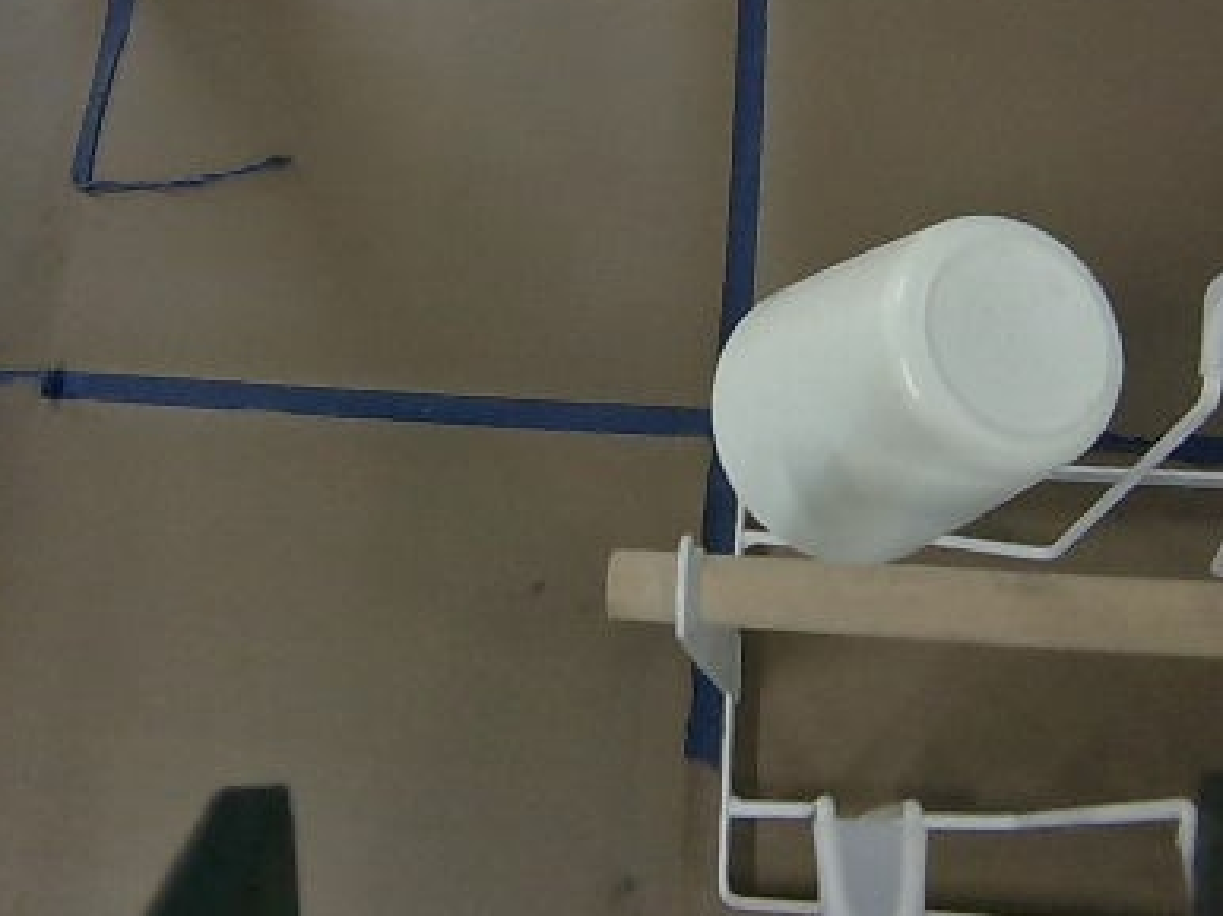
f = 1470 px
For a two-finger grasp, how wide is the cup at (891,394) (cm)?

6.1cm

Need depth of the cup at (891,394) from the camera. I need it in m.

0.305m

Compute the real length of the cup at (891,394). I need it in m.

0.100m

